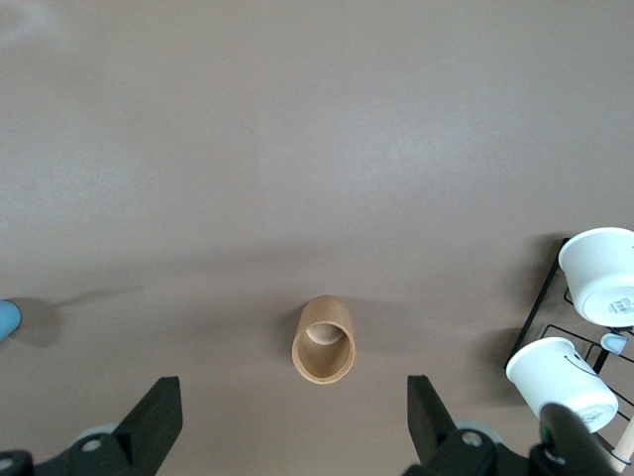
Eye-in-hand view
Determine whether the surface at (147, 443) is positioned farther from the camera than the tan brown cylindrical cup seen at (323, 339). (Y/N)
N
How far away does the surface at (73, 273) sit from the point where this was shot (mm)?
Somewhere near 607 millimetres.
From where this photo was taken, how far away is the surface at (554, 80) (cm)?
Around 54.1 centimetres.
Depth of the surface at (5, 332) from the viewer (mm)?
Maybe 586 millimetres.
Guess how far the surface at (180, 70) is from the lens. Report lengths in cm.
That's 56.1 centimetres.
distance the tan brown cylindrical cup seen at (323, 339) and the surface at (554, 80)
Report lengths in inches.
Close to 19.8 inches.
